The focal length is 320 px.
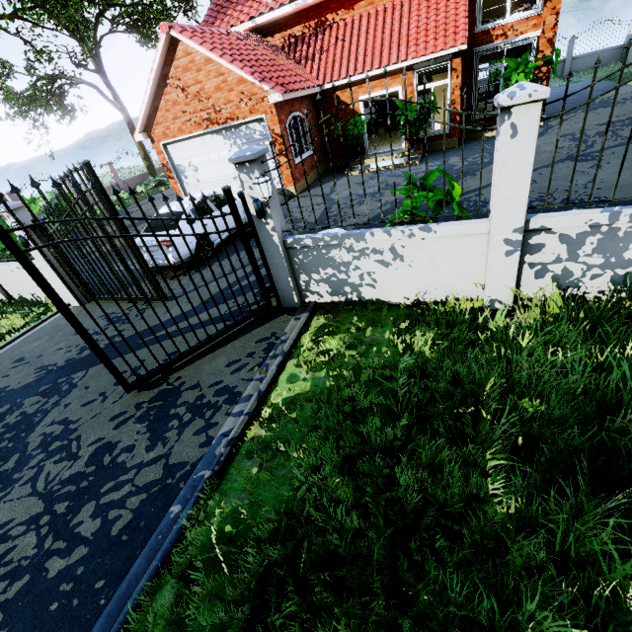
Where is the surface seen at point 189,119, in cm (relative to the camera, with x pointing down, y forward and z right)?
(-757, 1220, -490)

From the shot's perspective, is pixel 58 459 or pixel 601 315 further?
pixel 58 459

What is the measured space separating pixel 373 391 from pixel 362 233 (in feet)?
7.35

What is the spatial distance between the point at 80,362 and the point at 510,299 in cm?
723

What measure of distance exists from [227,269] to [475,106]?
13498 mm

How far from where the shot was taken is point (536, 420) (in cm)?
285

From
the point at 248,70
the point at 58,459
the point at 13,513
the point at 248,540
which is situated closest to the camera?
the point at 248,540

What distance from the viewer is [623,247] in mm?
3637

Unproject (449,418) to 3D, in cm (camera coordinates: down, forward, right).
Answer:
(107, 331, 140)

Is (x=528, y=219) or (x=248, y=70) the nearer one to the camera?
(x=528, y=219)

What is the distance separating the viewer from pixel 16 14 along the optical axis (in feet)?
47.9

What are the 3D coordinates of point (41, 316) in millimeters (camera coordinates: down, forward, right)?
(13, 8000, -6938)

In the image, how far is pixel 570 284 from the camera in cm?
407

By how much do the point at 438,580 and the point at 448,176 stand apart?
4.55 meters

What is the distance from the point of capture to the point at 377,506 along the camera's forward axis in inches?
102

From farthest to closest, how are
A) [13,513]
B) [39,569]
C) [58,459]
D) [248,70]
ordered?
[248,70] > [58,459] > [13,513] > [39,569]

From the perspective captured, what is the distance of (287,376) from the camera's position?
14.3ft

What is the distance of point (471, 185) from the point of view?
8.91 meters

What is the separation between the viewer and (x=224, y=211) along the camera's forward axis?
9.27 metres

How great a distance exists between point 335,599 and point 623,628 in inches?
68.0

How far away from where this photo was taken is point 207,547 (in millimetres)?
2818

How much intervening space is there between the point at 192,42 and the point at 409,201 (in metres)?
10.1

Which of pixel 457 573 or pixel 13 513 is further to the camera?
pixel 13 513
